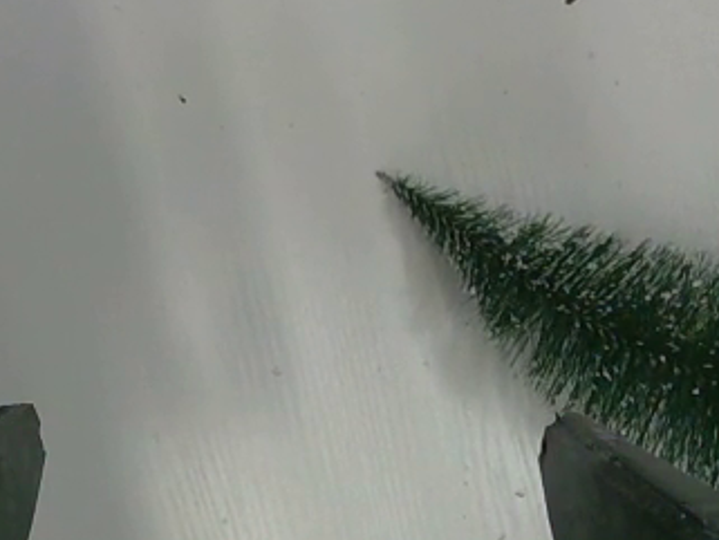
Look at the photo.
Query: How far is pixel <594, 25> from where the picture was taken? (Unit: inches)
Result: About 15.0 in from the camera.
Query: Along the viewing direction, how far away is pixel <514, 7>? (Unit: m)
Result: Maybe 0.373 m.
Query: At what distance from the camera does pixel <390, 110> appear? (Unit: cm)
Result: I'd say 35.8 cm.
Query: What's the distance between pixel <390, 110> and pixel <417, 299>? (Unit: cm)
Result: ~7.6 cm
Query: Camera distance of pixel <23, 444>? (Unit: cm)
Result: About 13.5 cm from the camera.
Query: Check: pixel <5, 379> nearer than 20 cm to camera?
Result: Nope
